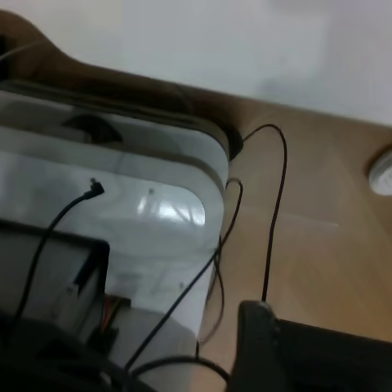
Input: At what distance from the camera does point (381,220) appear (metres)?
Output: around 1.028 metres
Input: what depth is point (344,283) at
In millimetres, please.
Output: around 1090 millimetres
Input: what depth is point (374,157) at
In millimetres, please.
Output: around 968 millimetres
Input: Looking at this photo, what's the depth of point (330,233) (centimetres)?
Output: around 104.3 centimetres
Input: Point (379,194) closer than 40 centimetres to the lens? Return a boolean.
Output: false
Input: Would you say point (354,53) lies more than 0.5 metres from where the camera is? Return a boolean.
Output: false
